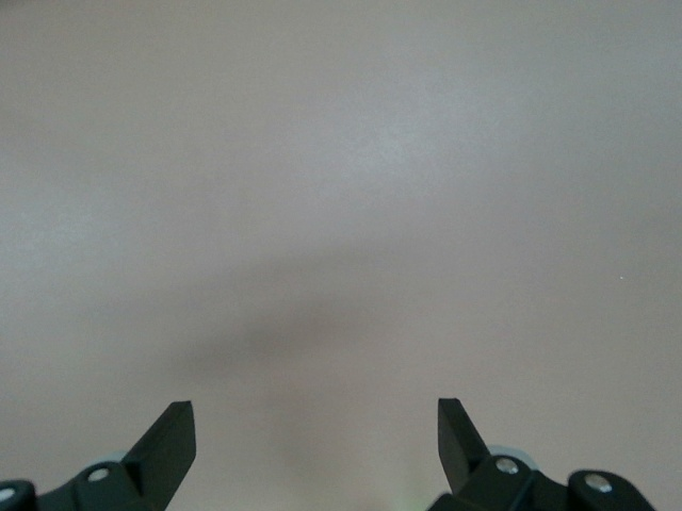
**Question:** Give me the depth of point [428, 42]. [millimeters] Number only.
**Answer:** 573

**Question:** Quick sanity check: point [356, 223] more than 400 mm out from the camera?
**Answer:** Yes.

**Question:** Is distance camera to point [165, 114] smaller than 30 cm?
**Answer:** No.

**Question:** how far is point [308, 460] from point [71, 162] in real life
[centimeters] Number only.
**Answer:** 58.8

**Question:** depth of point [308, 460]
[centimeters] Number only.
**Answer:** 67.0

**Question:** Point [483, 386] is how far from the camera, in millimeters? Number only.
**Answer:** 646

